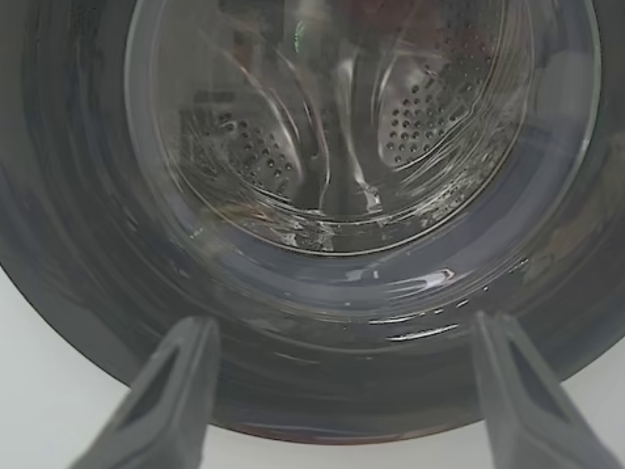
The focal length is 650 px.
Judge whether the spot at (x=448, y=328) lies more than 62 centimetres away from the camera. nope
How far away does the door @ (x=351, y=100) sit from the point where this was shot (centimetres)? It's 45.6 centimetres away.
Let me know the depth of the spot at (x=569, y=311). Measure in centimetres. The camera is 44.4 centimetres from the spot at (x=569, y=311).
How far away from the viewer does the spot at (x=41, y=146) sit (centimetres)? Somewhere near 39.4 centimetres.
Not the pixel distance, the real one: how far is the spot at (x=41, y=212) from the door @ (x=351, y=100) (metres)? Estimated: 0.213 metres.
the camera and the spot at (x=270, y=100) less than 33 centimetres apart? nope
